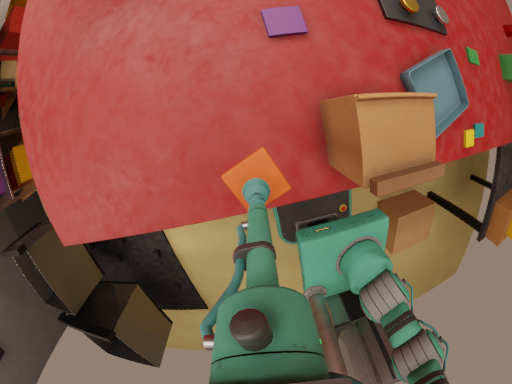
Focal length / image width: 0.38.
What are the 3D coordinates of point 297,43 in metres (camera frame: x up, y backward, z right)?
(0.258, -0.265, 0.072)

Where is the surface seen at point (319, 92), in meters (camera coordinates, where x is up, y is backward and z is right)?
(0.174, -0.299, 0.111)

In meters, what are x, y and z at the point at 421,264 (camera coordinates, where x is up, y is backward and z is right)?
(-0.941, -1.761, 2.148)

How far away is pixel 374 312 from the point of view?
0.347 m

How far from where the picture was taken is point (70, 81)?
0.834 feet

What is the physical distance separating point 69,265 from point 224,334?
57.66 inches

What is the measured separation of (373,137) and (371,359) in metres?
0.605

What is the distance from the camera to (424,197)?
1.211 m

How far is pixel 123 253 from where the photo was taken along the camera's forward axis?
1534mm

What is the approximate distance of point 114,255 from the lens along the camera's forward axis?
1.549 m

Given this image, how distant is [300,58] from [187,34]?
0.206m

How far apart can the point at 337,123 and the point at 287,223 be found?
3.085ft

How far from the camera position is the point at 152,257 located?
1540mm

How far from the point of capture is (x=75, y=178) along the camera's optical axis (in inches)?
13.47

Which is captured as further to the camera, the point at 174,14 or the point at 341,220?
the point at 341,220

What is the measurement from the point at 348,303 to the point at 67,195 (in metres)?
0.960

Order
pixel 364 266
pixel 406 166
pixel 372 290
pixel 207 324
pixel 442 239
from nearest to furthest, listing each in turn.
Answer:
pixel 207 324 → pixel 406 166 → pixel 372 290 → pixel 364 266 → pixel 442 239

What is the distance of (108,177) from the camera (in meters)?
0.345

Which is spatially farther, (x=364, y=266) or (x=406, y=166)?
(x=364, y=266)

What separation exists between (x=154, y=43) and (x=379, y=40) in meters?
0.438

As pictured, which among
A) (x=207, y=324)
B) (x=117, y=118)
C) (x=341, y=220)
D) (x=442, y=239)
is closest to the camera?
(x=207, y=324)

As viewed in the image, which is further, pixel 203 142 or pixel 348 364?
pixel 348 364

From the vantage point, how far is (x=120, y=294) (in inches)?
38.43
